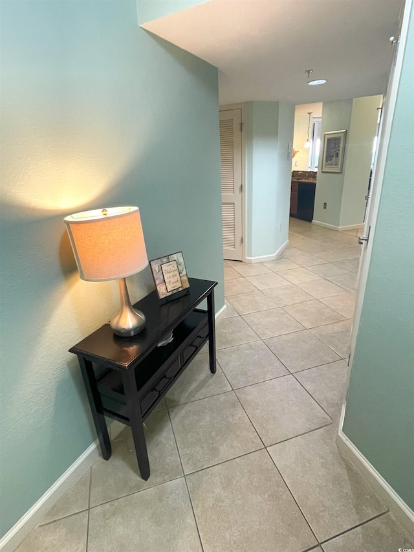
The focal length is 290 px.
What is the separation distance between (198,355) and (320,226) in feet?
15.2

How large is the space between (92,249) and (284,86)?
2687mm

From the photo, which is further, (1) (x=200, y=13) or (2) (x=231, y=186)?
(2) (x=231, y=186)

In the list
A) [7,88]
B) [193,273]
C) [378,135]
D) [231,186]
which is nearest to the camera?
[7,88]

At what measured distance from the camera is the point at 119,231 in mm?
1118

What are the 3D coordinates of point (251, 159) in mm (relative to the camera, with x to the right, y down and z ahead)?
(564, -1481, 3686)

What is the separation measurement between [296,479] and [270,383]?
2.15 feet

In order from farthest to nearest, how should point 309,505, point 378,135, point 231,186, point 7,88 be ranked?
point 231,186
point 378,135
point 309,505
point 7,88

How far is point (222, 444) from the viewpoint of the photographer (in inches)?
62.6

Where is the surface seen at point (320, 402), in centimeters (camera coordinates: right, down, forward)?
(72, 80, 185)

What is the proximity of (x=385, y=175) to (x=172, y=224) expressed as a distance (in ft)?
4.09

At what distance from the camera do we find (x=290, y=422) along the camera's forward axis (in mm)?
1714

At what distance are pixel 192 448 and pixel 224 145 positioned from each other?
135 inches

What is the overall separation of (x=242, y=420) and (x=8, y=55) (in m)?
1.98

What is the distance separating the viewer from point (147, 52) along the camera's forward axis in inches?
60.3

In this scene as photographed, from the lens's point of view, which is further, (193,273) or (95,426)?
(193,273)

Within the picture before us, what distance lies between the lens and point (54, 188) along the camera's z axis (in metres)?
1.16

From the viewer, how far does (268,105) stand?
11.8 ft

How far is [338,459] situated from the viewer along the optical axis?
149 cm

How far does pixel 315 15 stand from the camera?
54.7 inches

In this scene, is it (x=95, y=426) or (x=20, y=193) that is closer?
(x=20, y=193)

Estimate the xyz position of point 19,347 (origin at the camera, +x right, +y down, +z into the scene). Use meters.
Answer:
(-0.72, 0.27, 1.12)

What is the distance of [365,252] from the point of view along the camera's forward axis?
59.1 inches
